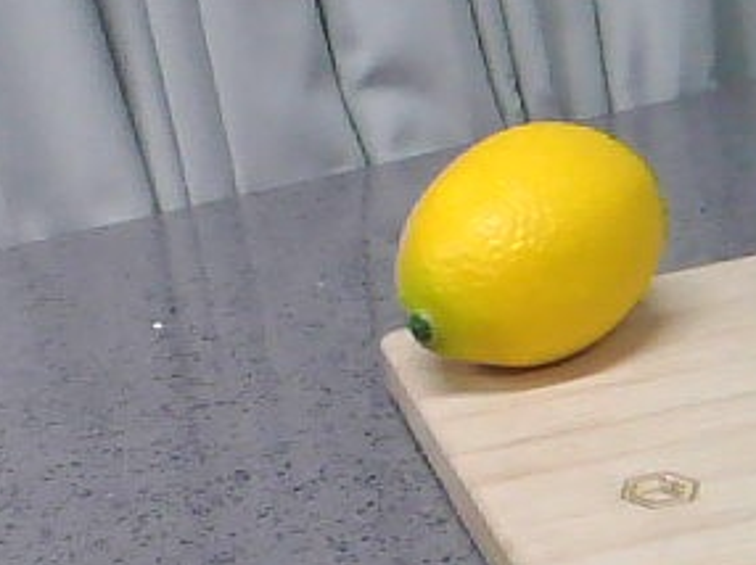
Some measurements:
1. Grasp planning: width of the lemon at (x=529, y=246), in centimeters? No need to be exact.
7 centimeters.
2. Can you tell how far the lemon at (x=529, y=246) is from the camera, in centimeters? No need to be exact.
35 centimeters.
